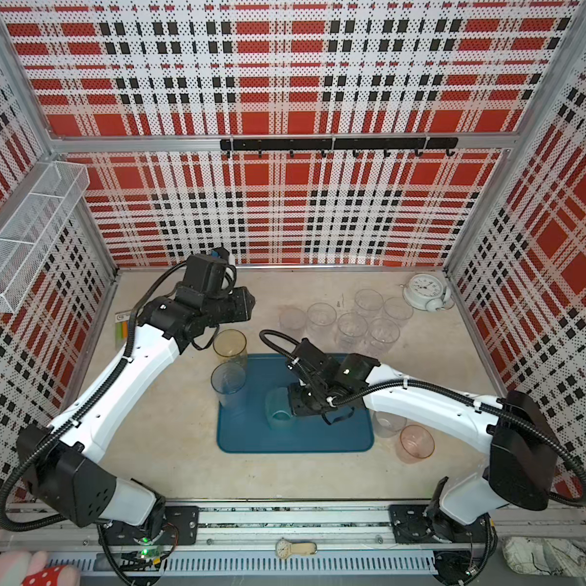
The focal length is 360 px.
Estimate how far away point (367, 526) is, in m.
0.761
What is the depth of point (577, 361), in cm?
77.3
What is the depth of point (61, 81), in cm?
81.4
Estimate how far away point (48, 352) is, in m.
0.924
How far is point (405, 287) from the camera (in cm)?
115.3
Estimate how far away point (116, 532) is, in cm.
73.8
